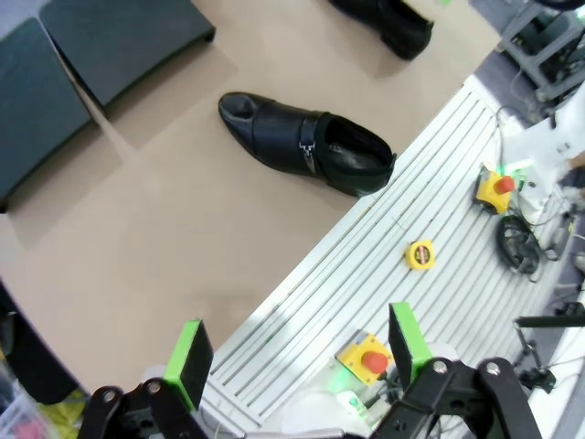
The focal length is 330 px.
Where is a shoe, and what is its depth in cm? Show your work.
Pixel: (322, 145)
Endpoints: (293, 172), (314, 111)
Size in pixels = sqrt((314 - 293)^2 + (172 - 111)^2) = 65 px
True size: about 9.2 cm
Depth = focal length * true size / size in pixels = 330 * 9.2 / 65 = 46.7 cm
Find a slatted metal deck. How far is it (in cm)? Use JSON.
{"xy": [466, 301], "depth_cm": 67.7}
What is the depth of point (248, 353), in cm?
57.8
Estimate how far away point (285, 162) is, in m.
0.467
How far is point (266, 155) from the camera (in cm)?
47.1
